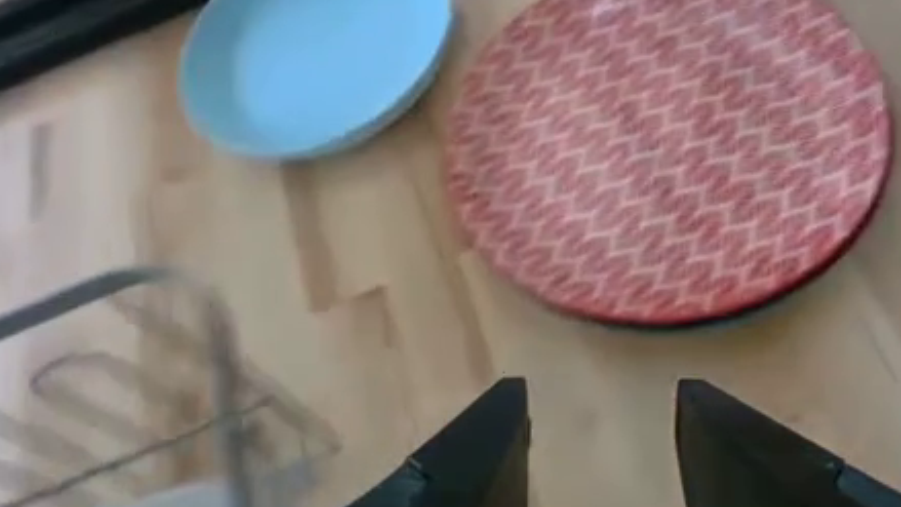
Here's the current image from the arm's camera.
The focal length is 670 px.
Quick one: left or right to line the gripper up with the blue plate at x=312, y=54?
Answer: left
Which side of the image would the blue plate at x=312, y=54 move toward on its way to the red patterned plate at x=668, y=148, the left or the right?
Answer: right
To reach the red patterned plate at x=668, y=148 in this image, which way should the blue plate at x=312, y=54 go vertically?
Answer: down
